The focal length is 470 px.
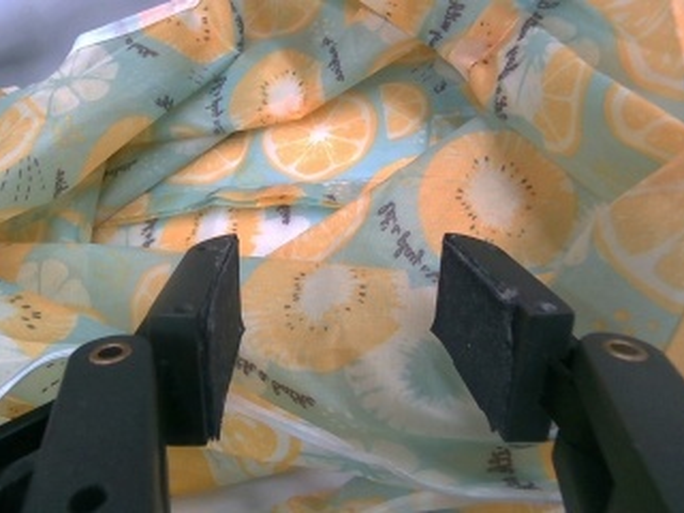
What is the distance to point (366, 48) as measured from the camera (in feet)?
0.653

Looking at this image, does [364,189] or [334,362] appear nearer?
[334,362]

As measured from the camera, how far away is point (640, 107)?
96mm

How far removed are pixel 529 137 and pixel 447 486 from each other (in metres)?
0.100

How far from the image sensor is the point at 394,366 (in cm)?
12.0

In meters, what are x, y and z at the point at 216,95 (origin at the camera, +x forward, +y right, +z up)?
(0.219, -0.060, 0.077)

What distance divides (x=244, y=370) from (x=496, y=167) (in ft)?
0.336

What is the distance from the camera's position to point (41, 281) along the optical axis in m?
0.159

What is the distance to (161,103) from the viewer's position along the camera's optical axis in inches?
8.19

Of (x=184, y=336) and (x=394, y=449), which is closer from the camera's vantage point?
(x=184, y=336)

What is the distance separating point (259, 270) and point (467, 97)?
0.107 meters

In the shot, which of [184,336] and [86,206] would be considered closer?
[184,336]

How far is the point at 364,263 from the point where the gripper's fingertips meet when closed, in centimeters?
4.2

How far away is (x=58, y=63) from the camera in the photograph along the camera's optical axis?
300 mm

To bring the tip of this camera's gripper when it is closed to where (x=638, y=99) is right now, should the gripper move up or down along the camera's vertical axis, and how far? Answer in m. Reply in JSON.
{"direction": "up", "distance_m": 0.040}

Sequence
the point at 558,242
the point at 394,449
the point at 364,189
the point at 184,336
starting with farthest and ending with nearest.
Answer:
the point at 364,189 → the point at 558,242 → the point at 394,449 → the point at 184,336

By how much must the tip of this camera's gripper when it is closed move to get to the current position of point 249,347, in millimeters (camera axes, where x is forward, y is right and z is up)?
(14, -27, -17)

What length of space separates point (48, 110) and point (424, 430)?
19.2 cm

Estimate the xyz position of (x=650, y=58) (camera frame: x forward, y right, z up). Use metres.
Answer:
(0.113, 0.072, 0.046)

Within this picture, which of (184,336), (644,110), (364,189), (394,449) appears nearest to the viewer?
(184,336)

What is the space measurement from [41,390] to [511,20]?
0.172m

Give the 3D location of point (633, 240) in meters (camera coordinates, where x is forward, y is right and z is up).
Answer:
(0.094, 0.057, 0.003)

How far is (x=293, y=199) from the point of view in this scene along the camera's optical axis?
18.7 cm

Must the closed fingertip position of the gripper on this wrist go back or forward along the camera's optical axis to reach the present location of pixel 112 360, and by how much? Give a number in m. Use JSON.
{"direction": "back", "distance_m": 0.046}

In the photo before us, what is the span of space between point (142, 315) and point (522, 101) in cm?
13.0

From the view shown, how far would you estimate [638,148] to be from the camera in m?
0.099

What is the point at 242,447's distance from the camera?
4.74 inches
